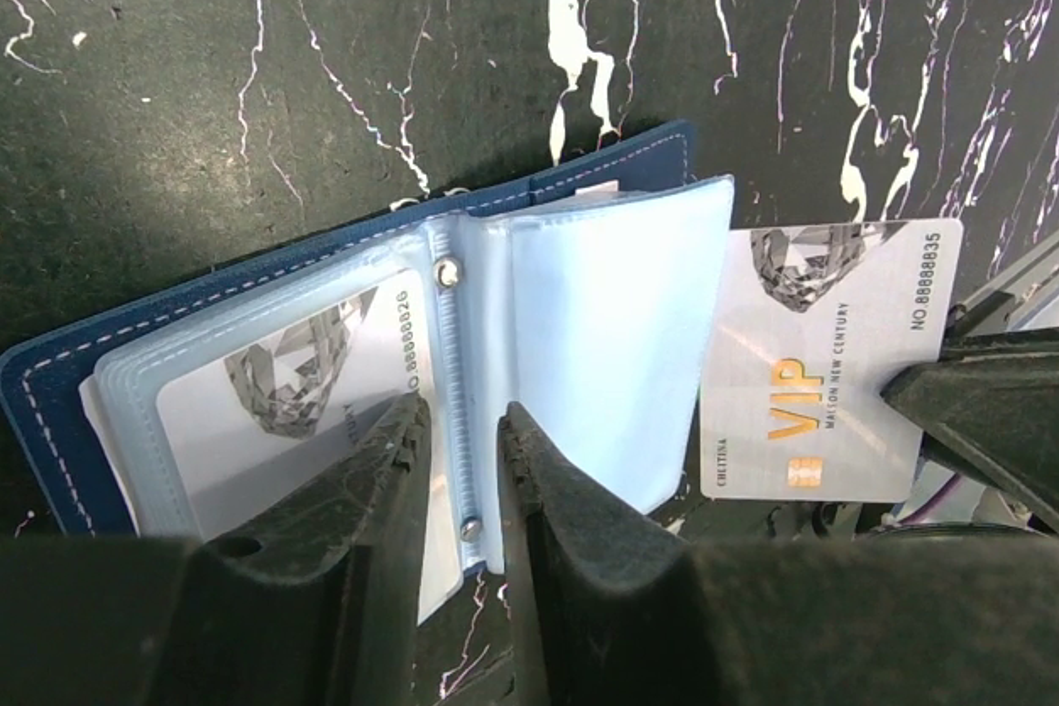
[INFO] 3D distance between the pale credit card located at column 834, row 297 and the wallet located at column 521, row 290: 76 mm.
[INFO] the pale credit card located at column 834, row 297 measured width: 44 mm.
